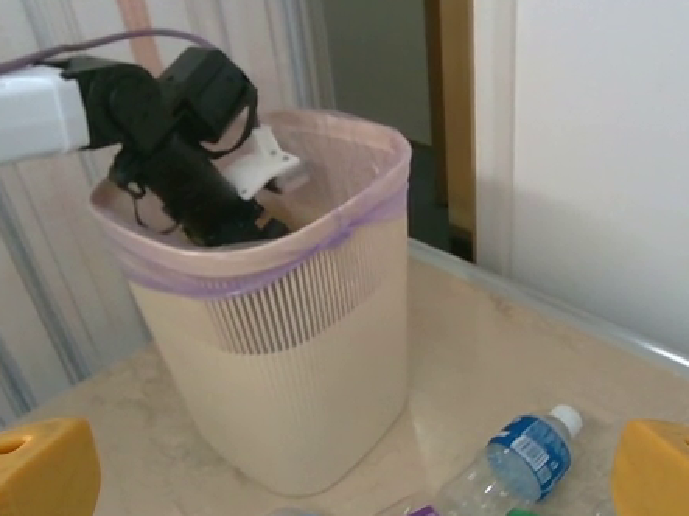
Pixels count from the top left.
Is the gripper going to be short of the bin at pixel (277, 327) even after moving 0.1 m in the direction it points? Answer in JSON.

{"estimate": true}

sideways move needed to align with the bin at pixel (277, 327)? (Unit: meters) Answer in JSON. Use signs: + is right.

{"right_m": -0.060}

